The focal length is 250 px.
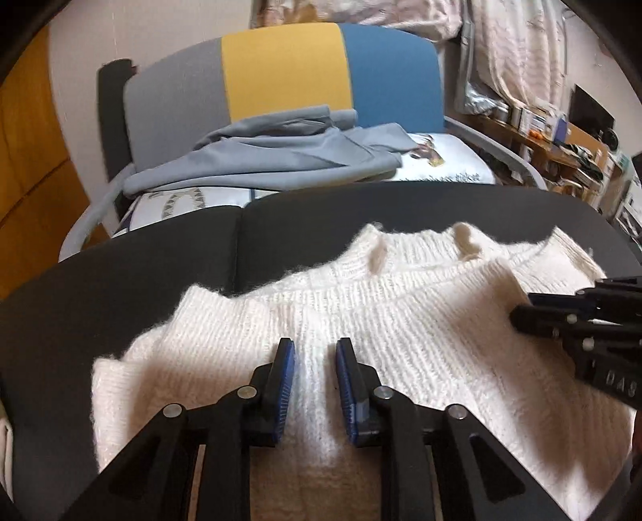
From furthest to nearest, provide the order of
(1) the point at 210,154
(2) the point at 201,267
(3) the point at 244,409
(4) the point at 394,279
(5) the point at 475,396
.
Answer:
(1) the point at 210,154, (2) the point at 201,267, (4) the point at 394,279, (5) the point at 475,396, (3) the point at 244,409

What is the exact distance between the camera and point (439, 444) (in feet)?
0.186

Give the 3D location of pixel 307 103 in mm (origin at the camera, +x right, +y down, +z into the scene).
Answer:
(-26, -539, 618)

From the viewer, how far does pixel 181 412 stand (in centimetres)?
6.1

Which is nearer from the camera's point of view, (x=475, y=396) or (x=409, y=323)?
(x=475, y=396)

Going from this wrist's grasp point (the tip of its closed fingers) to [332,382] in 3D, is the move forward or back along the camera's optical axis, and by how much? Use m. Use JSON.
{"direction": "back", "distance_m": 0.023}

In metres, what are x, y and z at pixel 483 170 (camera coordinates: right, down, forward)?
(0.508, -0.329, 0.564)

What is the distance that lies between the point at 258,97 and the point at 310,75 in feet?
0.569

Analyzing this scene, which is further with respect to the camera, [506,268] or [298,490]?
[506,268]

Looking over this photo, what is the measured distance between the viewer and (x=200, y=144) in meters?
0.610

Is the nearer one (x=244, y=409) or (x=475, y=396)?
(x=244, y=409)

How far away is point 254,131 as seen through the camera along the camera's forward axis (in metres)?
0.580

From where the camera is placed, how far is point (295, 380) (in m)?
0.108

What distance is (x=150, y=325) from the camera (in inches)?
7.03

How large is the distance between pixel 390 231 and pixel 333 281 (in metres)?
0.109

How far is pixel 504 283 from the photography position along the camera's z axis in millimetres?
136

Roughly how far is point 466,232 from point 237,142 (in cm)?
58.2

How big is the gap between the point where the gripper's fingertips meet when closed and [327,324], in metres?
0.013

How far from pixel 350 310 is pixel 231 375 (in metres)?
0.076

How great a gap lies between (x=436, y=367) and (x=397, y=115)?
85.7 centimetres

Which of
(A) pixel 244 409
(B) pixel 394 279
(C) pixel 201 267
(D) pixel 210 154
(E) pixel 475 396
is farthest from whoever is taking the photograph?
(D) pixel 210 154

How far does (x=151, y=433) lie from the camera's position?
0.050 metres

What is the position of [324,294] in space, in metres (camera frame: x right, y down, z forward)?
(0.005, 0.010, 0.154)

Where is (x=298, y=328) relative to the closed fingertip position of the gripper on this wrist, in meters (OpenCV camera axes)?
(-0.009, -0.007, 0.001)

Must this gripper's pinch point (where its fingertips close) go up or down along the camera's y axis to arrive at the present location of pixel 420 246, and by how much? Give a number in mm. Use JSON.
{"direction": "up", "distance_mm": 61}

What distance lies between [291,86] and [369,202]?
23.52 inches

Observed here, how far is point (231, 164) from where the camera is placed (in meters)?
0.513
